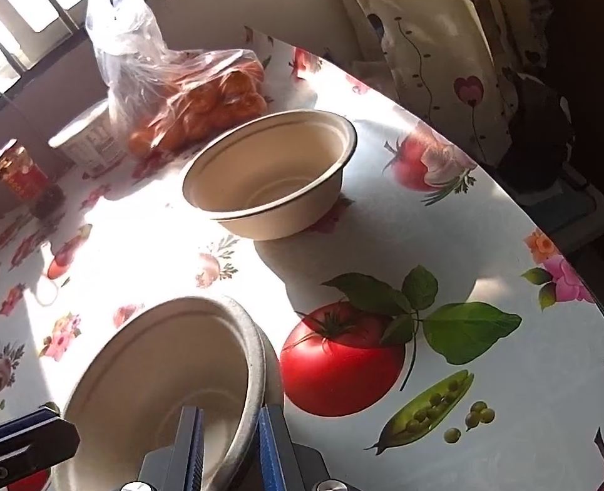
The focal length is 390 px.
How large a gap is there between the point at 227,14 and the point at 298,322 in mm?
642

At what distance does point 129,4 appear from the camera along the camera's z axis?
1.081 ft

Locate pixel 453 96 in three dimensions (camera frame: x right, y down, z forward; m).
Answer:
(0.212, -0.207, 0.473)

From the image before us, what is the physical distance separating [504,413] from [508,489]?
0.114 feet

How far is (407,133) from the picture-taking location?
0.296 metres

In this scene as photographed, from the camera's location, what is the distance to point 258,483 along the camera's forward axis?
6.16 inches

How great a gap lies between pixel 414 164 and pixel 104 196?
1.287 ft

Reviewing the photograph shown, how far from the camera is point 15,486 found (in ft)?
0.618

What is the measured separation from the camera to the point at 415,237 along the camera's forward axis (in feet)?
0.773

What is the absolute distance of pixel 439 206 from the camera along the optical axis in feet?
0.807

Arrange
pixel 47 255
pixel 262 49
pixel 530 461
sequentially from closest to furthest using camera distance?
pixel 530 461 → pixel 47 255 → pixel 262 49

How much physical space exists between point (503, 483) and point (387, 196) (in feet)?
0.643

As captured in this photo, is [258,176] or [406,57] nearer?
[258,176]

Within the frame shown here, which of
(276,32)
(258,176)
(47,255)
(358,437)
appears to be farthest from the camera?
(276,32)

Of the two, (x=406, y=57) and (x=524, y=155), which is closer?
(x=406, y=57)

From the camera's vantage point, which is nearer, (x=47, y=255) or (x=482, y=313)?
(x=482, y=313)

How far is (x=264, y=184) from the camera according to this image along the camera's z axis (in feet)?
1.033

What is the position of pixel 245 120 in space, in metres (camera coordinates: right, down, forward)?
(-0.061, -0.148, 0.432)

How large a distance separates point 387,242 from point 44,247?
1.471 feet

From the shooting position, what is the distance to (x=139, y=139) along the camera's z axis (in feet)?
1.519

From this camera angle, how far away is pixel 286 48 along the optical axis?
19.22 inches

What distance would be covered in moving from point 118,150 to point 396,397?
0.537 metres

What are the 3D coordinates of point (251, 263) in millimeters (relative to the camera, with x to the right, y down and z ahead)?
(-35, 13, 268)
